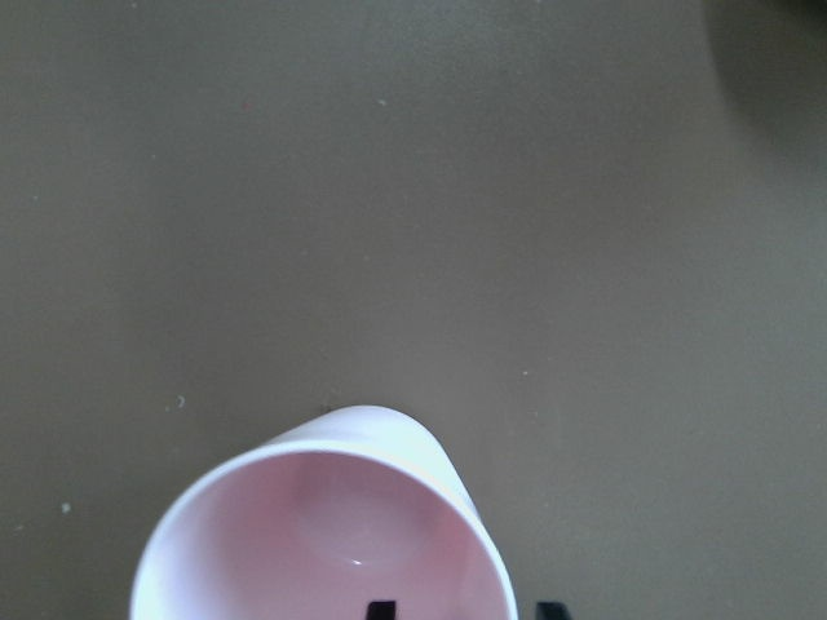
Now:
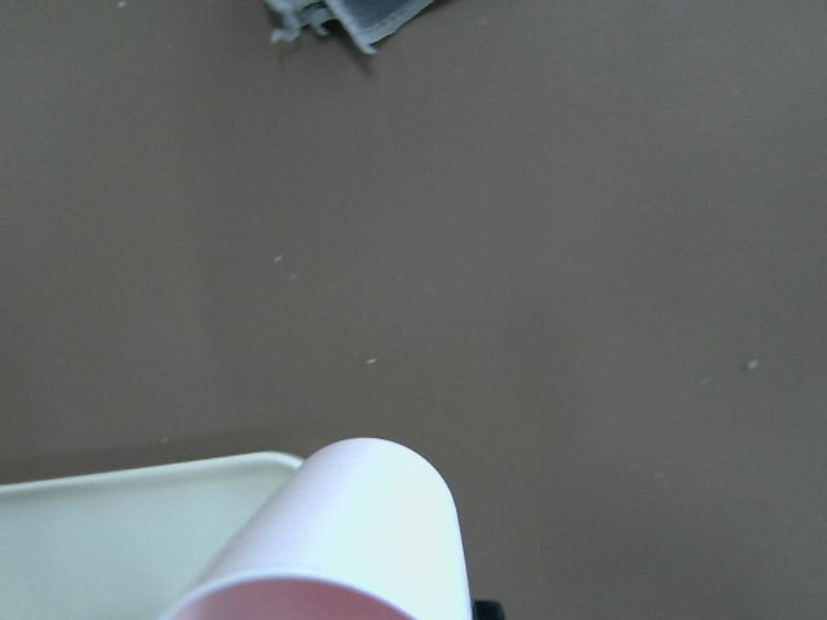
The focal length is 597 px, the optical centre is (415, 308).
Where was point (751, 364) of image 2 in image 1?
[68, 507]
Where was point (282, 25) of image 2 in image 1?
out of view
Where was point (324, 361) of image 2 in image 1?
out of view
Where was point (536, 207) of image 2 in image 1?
out of view
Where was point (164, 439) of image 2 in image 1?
out of view
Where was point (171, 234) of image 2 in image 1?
out of view
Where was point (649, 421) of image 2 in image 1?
out of view
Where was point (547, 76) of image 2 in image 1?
out of view
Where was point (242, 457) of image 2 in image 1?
out of view
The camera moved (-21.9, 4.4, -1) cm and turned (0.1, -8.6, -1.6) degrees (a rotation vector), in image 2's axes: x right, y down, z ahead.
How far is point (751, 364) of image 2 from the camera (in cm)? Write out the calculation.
Same point in image 1: (68, 507)
Lens distortion: small
Without the rotation = (68, 507) rotated by (-0.1, 8.6, 1.6) degrees = (174, 486)
Shift in x = 174 - 751 = -577 px
Pixels from centre = 174 - 415 = -241 px
Depth = (focal length × move right - pixels from centre × move ahead) / shift = (597 × (-21.9) - (-241) × (-1)) / (-577) = (-13074.3 - 241) / (-577) = -13315.3 / (-577) = 23.1 cm
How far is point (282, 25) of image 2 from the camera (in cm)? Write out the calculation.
Same point in image 1: out of view, so can't triangulate
Depth by eye ≈ 26.0 cm
